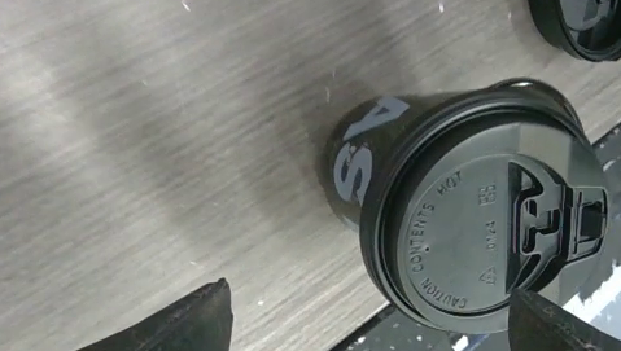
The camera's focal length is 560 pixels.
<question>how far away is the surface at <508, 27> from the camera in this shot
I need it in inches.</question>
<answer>12.1 inches.</answer>
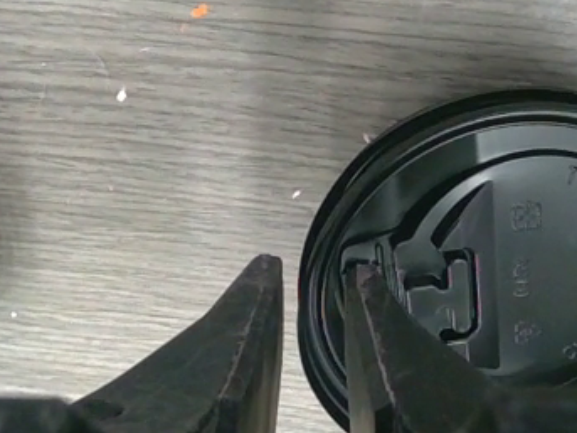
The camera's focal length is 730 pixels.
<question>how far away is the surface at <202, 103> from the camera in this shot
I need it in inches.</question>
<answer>7.1 inches.</answer>
